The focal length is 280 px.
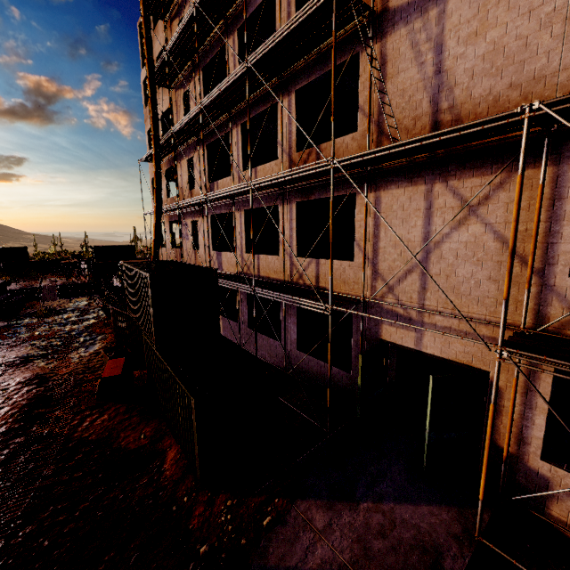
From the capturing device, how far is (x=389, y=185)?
8.16 metres

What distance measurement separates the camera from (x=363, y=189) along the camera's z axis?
29.0 feet

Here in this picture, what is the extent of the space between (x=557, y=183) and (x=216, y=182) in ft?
48.0

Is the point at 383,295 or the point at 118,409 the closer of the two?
the point at 383,295

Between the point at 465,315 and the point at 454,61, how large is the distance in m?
5.96

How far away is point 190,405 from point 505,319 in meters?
6.98

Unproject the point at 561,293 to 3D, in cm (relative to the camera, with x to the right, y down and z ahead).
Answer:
(545, 17, 562)

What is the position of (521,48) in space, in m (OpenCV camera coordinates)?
(4.70, -4.70, 5.66)

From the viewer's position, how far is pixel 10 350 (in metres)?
16.8

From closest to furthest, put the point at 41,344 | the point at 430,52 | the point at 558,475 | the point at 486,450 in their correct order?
the point at 486,450
the point at 558,475
the point at 430,52
the point at 41,344

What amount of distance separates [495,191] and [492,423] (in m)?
4.79

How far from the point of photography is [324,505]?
21.9 feet

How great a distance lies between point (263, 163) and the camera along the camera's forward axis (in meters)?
19.8

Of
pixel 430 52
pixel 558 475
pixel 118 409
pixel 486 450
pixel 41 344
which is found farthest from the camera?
pixel 41 344

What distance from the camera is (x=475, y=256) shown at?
6.70 m

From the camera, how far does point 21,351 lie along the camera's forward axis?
54.2 ft

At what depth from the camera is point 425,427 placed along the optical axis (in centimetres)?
884

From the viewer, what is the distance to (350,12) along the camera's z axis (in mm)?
7715

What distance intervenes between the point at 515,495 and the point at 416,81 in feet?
33.8

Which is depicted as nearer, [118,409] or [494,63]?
[494,63]

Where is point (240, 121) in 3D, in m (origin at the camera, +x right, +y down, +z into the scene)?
(-2.11, -7.82, 13.64)

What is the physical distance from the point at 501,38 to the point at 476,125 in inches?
100.0

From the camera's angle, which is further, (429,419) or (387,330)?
(387,330)
